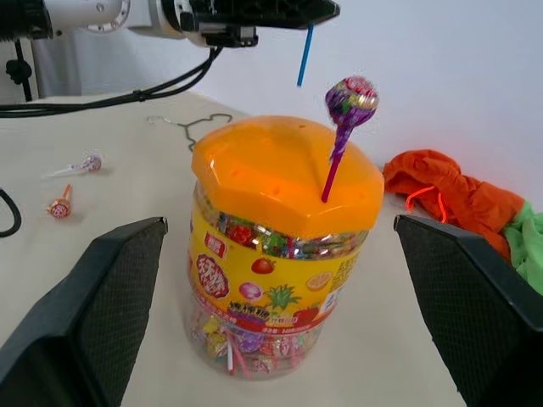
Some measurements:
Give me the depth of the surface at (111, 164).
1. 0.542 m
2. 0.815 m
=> 1
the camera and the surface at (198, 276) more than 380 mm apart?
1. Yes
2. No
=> 2
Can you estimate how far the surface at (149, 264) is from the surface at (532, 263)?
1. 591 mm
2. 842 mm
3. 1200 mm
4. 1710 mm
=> 1
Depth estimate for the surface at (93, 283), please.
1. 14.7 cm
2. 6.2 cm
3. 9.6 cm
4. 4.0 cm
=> 2
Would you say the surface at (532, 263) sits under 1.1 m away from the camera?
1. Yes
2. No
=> 1
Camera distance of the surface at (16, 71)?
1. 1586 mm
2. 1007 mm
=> 2
